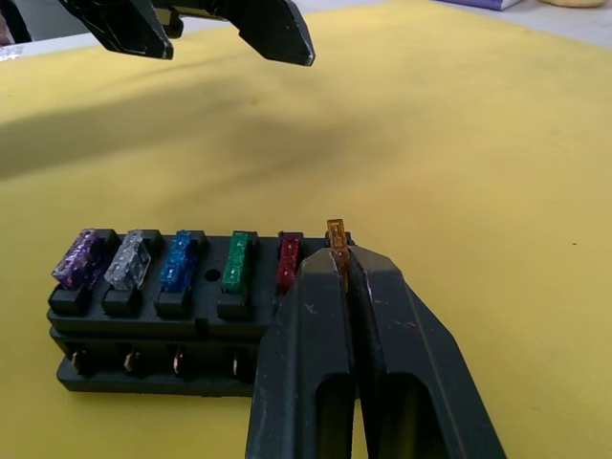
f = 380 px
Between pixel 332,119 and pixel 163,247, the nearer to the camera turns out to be pixel 163,247.
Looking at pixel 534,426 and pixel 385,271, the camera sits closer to pixel 385,271.
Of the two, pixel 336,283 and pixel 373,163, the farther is pixel 373,163.
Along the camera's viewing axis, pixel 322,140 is 22.7 cm out.
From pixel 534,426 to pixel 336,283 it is 8.2 cm.
